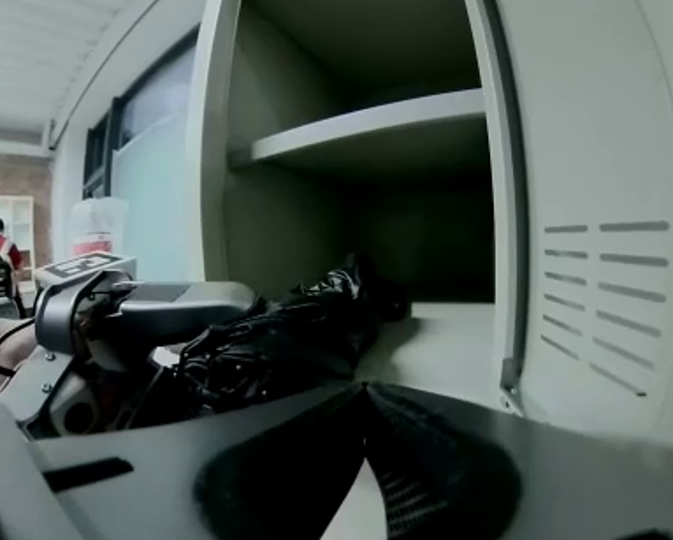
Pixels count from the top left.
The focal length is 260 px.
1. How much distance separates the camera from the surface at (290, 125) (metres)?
0.340 metres
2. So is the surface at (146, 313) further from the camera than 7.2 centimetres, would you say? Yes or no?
yes
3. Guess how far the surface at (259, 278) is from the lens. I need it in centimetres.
29.7 centimetres
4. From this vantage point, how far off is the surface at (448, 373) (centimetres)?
18.6 centimetres
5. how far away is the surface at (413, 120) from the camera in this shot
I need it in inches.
7.2 inches
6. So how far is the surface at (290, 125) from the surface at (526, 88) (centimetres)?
31.1 centimetres
